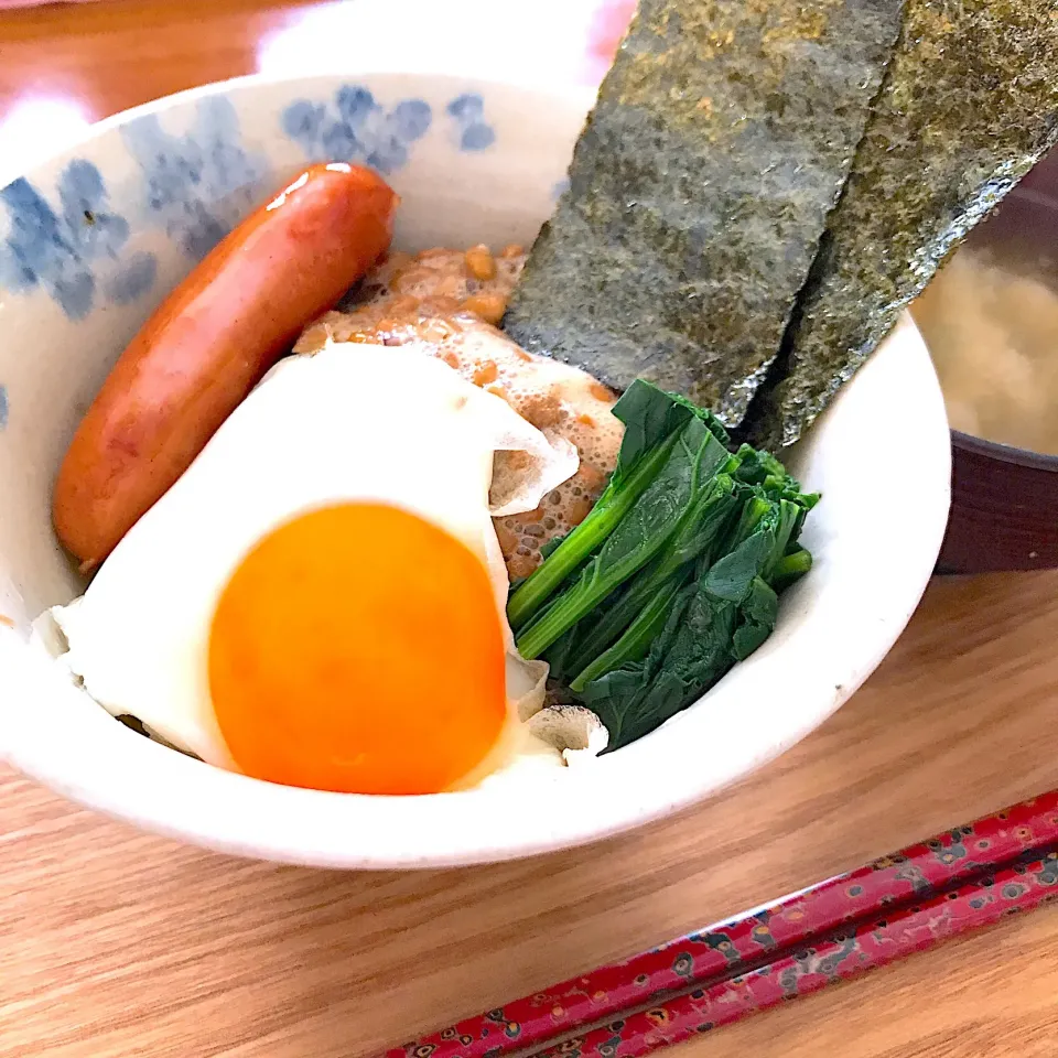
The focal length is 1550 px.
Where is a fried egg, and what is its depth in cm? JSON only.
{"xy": [330, 584], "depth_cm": 22.1}
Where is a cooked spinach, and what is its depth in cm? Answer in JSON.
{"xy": [664, 570], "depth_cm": 23.0}
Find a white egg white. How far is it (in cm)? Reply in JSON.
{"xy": [281, 482], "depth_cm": 23.2}
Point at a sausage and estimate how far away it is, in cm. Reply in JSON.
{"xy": [214, 348], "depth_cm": 24.9}
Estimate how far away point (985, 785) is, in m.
0.259
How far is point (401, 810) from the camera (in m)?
0.191
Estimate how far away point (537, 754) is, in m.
0.227
